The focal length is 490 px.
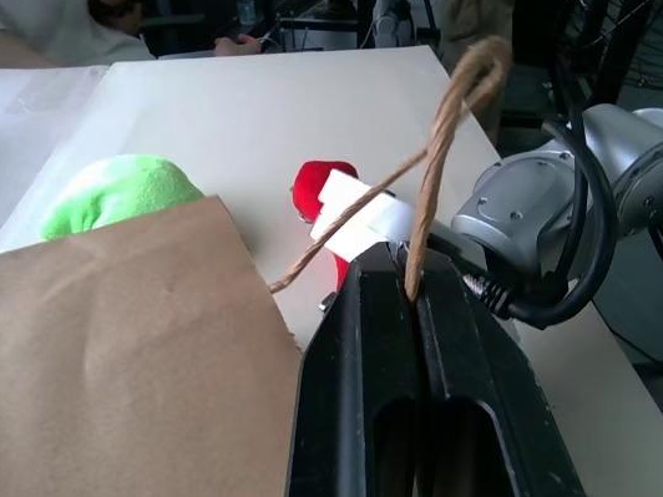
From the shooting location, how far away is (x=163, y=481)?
0.365 ft

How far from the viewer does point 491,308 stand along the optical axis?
0.560 feet

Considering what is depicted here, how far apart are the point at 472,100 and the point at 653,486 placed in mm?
216

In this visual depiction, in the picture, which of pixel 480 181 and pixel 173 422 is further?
pixel 480 181

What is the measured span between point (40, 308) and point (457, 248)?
14.1 cm

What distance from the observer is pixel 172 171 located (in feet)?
1.026

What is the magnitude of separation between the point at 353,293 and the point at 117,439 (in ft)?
0.254

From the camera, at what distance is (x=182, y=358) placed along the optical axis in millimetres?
127

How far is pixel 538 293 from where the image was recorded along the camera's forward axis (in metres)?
0.181

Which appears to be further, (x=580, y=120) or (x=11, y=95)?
(x=11, y=95)

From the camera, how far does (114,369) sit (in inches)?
4.96

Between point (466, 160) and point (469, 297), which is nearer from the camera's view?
point (469, 297)

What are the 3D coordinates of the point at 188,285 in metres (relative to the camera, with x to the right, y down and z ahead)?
(-0.041, 0.011, 0.144)

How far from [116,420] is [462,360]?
9.1 cm

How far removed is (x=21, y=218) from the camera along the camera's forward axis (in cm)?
36.5

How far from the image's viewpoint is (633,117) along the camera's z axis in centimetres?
23.3

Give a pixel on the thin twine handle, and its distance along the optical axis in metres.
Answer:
(449, 133), 0.073 metres

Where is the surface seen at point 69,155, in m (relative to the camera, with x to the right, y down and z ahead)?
(-0.227, -0.081, 0.432)
